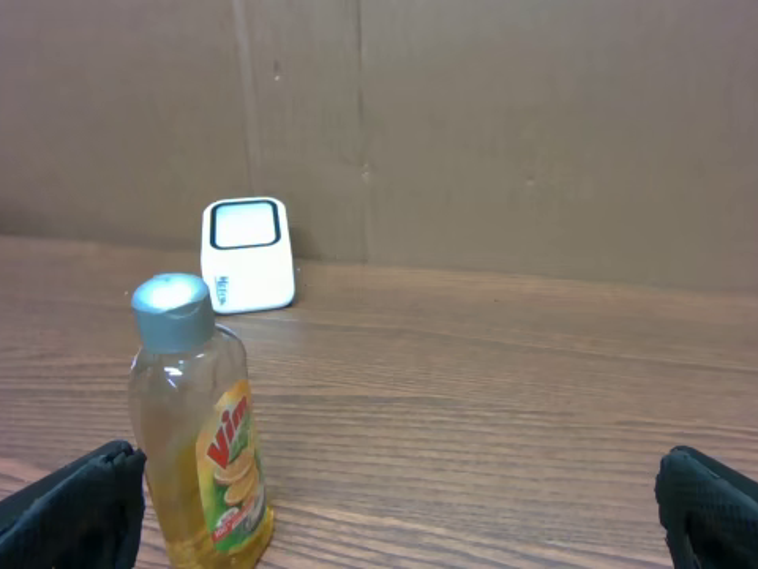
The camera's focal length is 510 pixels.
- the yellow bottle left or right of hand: Left.
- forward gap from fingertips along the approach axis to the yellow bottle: 11 cm.
